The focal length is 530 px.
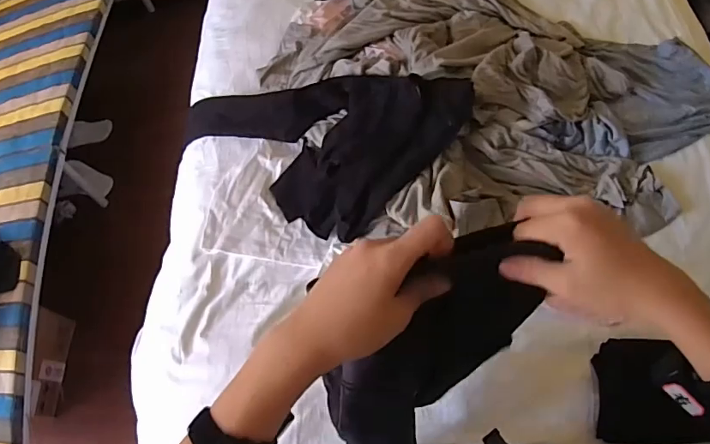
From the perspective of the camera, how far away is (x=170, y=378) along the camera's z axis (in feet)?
2.51

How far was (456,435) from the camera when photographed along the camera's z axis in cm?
69.7

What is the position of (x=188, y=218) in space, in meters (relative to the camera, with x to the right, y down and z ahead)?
(-0.299, -0.012, 0.924)

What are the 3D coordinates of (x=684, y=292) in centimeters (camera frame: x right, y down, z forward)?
(20.7, 3.6, 28.2)

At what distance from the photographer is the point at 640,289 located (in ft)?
0.94

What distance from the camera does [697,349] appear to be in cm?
27.6

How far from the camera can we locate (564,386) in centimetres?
72.8

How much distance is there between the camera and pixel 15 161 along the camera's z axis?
125.5cm

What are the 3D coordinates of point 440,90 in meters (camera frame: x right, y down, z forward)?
(0.141, -0.220, 0.849)

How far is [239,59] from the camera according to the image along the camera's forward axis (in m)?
1.06

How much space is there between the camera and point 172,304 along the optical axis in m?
0.84

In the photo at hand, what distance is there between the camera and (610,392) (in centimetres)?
70.6
